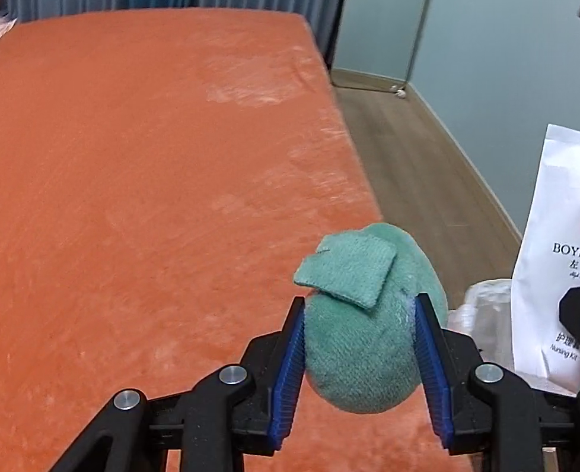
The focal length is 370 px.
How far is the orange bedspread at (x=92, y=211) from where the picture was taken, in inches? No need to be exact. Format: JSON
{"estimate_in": 20}
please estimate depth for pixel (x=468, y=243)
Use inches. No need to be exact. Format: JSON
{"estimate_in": 49}
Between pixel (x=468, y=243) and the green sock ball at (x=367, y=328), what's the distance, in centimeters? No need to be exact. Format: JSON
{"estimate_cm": 130}
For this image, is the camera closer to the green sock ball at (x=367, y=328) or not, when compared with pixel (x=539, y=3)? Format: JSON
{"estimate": true}
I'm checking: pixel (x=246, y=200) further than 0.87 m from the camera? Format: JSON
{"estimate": false}
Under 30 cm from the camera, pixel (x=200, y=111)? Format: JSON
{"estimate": false}
